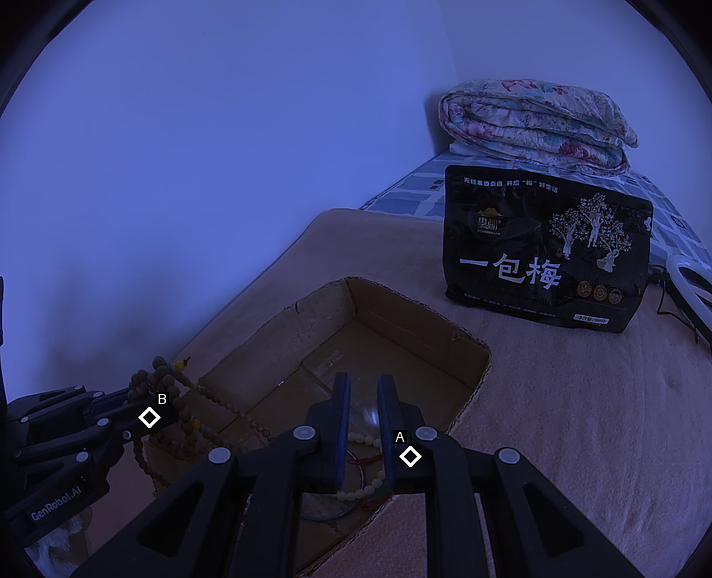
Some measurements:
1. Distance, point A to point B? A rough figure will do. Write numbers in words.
One hundred twenty-four millimetres.
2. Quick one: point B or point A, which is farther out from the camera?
Point B.
